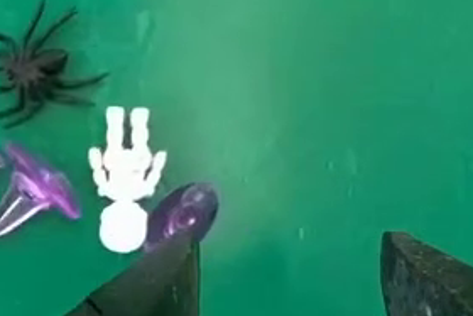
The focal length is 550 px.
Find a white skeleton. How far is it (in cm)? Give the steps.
Position in the image: (127, 169)
Edge pixels: (95, 179), (159, 179)
Size in pixels = 159 − 95 = 64 px
True size ≈ 1.6 cm
Depth = focal length × true size ÷ size in pixels = 550 × 1.6 ÷ 64 = 13.8 cm
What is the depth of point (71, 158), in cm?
13.8
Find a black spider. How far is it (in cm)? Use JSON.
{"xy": [29, 63], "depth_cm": 13.8}
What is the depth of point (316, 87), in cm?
15.7
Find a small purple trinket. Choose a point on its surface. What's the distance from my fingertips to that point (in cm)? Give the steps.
Where the fingertips would meet: at (293, 255), depth ≈ 11.0 cm
Small purple trinket: at (183, 213), depth ≈ 14.2 cm
Forward = object depth − fingertip depth = 14.2 − 11.0 = 3.2 cm
Right of the fingertips ≈ -2.5 cm
Down from the fingertips ≈ -0.5 cm
Distance = √(forward² + right² + down²) = √(3.2² + (-2.5)² + (-0.5)²) = 4.1 cm
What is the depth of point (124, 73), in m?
0.144
